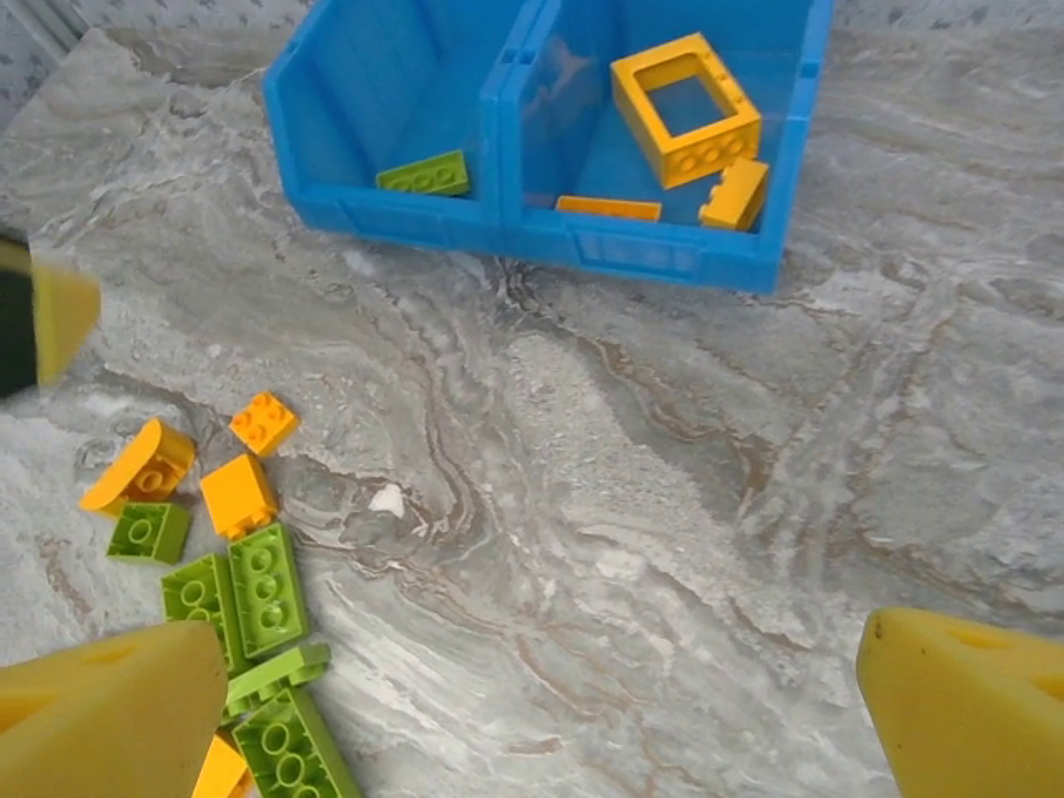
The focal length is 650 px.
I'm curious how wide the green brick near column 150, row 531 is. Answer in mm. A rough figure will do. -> Roughly 38 mm
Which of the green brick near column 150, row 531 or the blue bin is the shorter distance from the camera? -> The green brick
